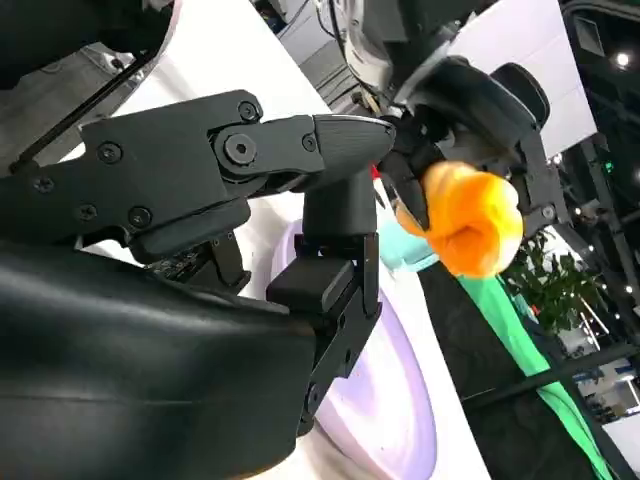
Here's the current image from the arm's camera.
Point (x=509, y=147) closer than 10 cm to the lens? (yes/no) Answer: no
